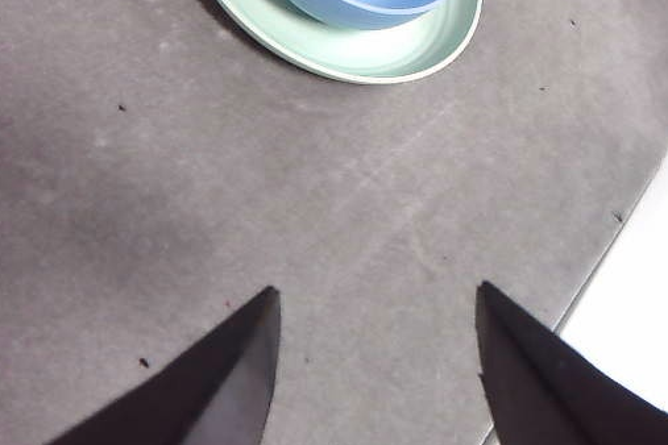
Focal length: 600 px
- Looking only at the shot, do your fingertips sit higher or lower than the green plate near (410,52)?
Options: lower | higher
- lower
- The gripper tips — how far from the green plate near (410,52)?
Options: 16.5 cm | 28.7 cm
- 28.7 cm
